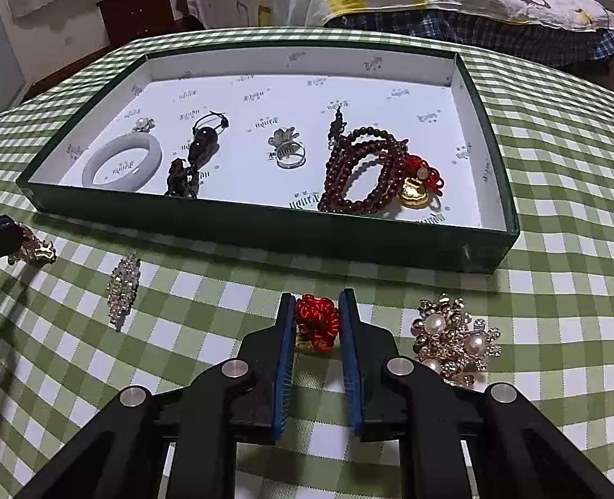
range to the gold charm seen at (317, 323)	0.113 m
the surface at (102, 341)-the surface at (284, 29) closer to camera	the surface at (102, 341)
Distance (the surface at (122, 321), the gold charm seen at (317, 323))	0.109 m
